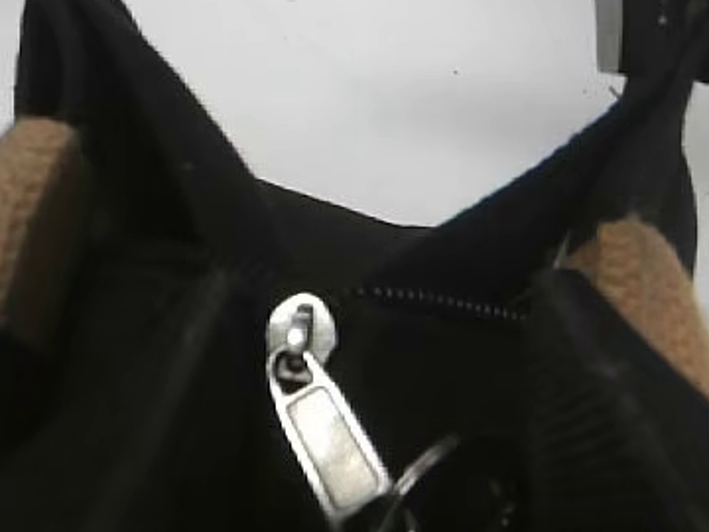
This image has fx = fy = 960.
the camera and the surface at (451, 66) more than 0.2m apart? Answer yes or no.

Yes.

